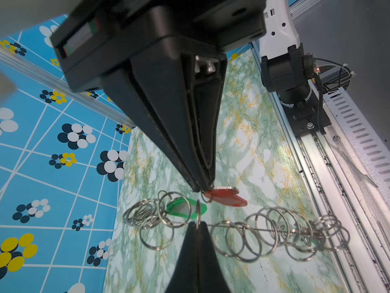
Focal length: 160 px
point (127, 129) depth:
0.932 m.
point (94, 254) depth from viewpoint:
0.651 m.
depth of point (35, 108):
0.620 m.
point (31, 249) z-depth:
0.523 m.
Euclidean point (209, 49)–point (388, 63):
0.447 m.
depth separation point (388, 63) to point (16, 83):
0.287 m.
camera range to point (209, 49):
0.082 m.
